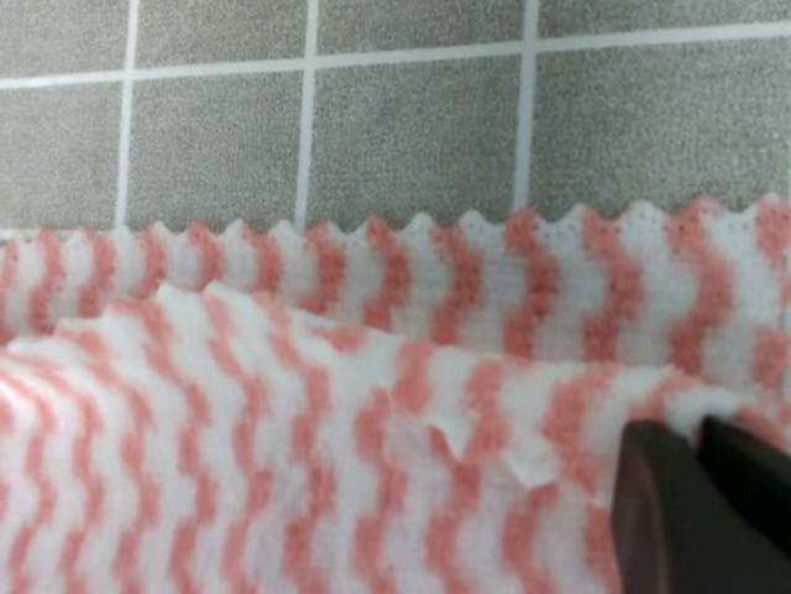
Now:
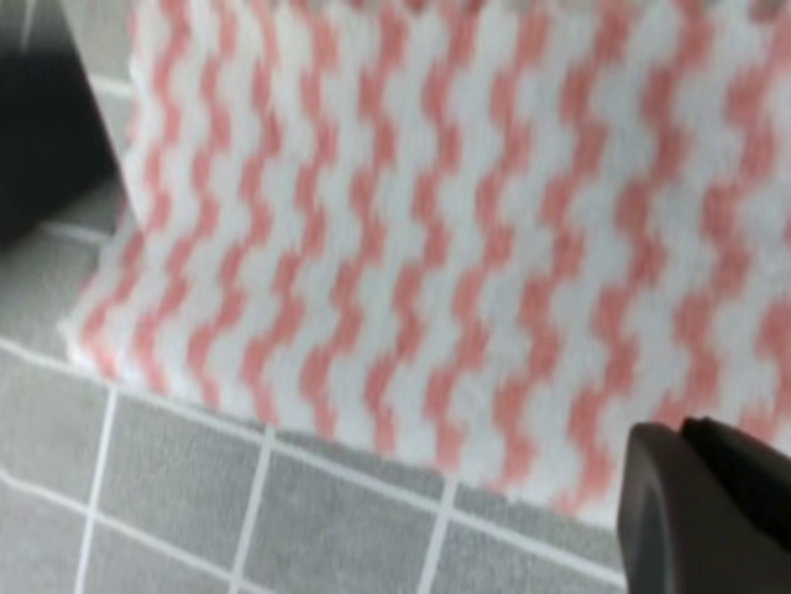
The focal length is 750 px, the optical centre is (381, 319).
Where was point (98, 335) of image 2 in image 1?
out of view
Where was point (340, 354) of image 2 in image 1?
out of view
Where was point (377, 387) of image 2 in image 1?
out of view
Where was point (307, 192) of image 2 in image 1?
[84, 461]
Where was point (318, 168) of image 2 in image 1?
[92, 437]
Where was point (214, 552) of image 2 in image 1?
out of view
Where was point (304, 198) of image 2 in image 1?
[83, 468]
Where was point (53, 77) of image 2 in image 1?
out of view
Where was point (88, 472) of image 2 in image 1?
out of view
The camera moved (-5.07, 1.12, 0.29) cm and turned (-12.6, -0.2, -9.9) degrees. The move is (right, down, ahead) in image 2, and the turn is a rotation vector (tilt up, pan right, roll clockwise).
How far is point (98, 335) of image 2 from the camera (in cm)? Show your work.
Same point in image 1: out of view, so can't triangulate
Depth by eye ≈ 20.0 cm
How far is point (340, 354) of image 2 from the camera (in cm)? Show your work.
Same point in image 1: out of view, so can't triangulate
Depth by eye ≈ 16.7 cm
